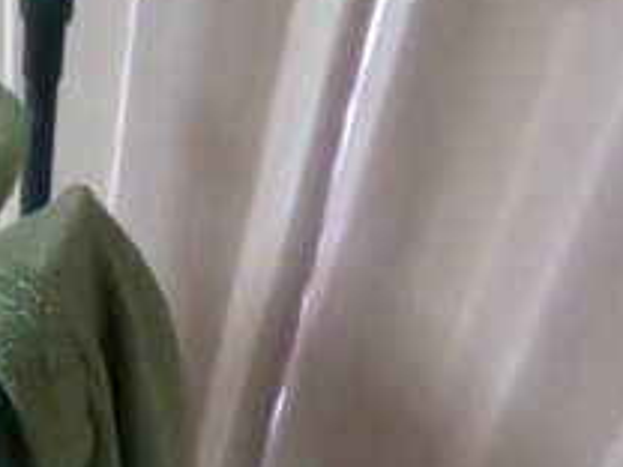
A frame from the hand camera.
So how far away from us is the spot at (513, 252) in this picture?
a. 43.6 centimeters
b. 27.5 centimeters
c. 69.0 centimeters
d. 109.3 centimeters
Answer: c.
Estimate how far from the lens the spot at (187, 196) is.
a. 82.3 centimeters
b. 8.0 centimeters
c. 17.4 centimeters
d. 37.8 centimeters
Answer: a.
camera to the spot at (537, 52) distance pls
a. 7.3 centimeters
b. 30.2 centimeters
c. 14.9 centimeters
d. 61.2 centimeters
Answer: d.
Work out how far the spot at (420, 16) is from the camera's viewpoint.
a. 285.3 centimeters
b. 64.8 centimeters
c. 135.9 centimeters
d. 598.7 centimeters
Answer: b.
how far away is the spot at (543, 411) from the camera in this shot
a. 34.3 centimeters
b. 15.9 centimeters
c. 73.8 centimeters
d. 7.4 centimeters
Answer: c.
